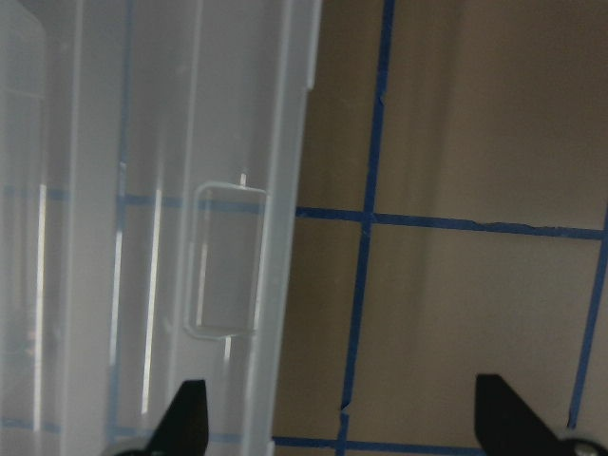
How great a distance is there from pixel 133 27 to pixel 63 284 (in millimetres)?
253

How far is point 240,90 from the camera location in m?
0.408

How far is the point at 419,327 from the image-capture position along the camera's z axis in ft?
1.457

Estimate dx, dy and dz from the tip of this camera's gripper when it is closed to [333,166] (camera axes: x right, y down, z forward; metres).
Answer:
(0.015, -0.116, 0.259)

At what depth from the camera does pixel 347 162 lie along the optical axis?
1.374 feet

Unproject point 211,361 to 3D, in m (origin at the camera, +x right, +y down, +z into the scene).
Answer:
(-0.095, 0.135, 0.446)

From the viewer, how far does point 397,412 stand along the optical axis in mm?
458

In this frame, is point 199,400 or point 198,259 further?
point 198,259

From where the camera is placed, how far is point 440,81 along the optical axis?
409mm

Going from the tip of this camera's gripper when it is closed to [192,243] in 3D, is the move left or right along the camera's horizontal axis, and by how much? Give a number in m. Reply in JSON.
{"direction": "left", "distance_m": 0.122}

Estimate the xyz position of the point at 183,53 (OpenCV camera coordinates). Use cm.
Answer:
(-11.1, -15.9, 40.2)

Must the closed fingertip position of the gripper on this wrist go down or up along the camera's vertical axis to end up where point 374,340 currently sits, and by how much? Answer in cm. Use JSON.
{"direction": "down", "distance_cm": 5.6}

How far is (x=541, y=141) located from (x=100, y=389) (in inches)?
19.62

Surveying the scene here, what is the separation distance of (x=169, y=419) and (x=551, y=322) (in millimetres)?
435

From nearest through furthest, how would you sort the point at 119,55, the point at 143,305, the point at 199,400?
the point at 199,400 < the point at 119,55 < the point at 143,305

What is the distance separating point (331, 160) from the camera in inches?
16.47

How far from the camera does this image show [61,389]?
447mm

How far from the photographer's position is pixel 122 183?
41.8cm

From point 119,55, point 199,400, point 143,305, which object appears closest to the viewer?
point 199,400

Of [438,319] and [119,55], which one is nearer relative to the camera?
[119,55]

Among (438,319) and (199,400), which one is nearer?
(199,400)

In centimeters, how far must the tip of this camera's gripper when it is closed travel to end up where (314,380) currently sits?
30.7

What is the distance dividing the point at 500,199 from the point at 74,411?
477mm

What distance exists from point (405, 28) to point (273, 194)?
0.634ft

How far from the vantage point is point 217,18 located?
0.398 meters

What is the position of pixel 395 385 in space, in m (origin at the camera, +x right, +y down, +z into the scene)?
(0.092, 0.161, 0.453)

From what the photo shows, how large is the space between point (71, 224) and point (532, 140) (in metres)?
0.446
